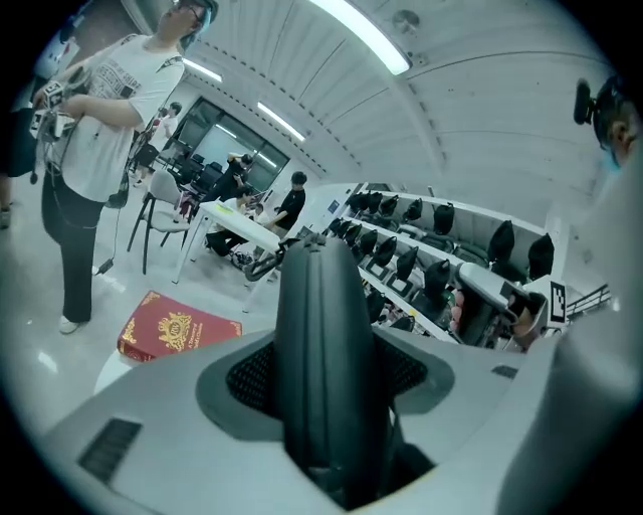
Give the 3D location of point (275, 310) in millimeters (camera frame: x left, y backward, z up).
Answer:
(620, -1792, -696)

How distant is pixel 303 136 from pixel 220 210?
2663mm

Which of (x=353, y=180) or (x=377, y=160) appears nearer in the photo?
(x=377, y=160)

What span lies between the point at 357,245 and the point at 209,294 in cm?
165.2

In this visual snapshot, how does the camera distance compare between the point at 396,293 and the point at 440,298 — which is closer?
the point at 440,298

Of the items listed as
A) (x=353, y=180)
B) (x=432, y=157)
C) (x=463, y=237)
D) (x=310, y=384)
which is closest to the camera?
(x=310, y=384)

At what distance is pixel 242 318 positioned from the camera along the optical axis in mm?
1317

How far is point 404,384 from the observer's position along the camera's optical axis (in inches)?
2.61

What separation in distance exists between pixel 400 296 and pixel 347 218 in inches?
43.01

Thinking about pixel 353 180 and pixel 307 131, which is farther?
pixel 353 180

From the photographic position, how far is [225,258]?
202.6 centimetres

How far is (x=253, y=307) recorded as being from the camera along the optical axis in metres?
1.572

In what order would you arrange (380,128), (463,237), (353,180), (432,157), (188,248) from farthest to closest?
(353,180) > (380,128) > (432,157) > (463,237) > (188,248)

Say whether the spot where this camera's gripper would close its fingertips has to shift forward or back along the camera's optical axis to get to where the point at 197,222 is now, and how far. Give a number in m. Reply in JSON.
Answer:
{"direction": "forward", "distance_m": 0.854}

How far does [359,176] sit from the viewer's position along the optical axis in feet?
11.046

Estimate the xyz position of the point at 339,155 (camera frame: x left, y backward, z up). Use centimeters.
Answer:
(-31.1, -302.8, 223.3)

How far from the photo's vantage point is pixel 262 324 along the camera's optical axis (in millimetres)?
1432

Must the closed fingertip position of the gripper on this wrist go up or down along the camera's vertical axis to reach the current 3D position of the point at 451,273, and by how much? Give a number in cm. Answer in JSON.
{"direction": "down", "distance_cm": 7.7}

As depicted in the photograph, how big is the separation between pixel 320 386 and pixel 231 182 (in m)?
3.219

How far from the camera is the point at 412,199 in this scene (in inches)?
49.09

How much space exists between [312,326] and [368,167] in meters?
3.674

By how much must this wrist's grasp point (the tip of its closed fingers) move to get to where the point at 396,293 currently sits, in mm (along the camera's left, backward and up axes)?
(-603, -1101, -275)

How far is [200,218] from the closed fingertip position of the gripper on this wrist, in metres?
1.333

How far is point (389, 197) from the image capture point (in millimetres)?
1464

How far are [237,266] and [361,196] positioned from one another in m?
1.954

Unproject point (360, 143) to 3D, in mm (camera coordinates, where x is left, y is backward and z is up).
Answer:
(-655, -2425, 2095)

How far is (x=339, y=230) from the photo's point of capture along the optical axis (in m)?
1.739
